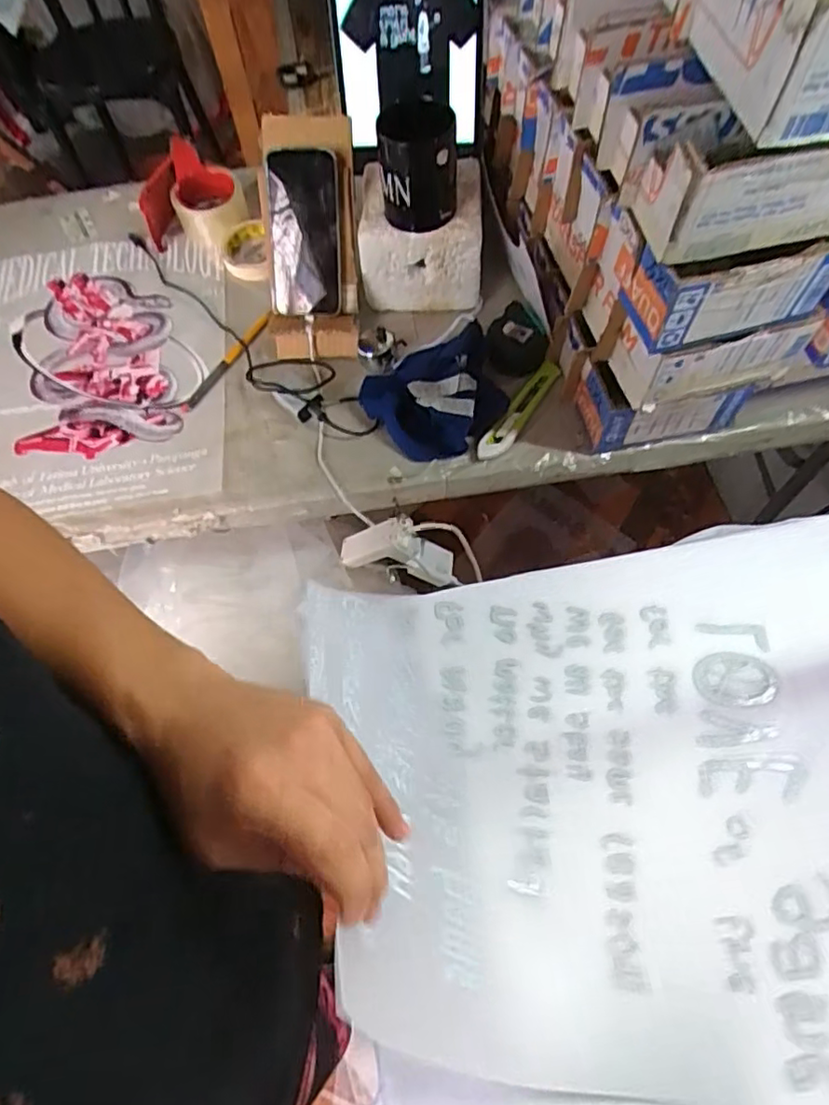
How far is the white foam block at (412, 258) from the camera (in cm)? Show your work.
Opposite edges: (459, 159), (459, 312)
Physical size across the line of sight ≈ 18.8 cm
Size in pixels = 312 - 159 = 153 px
Focal length ≈ 620 px
Distance = focal length × physical size / size in pixels = 620 × 18.8 / 153 = 76.2 cm
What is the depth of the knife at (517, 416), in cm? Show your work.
Opposite edges: (557, 365), (481, 461)
Physical size across the line of sight ≈ 13.6 cm
Size in pixels = √((557 - 481)² + (461 - 365)²) = 122 px
Distance = focal length × physical size / size in pixels = 620 × 13.6 / 122 = 69.1 cm
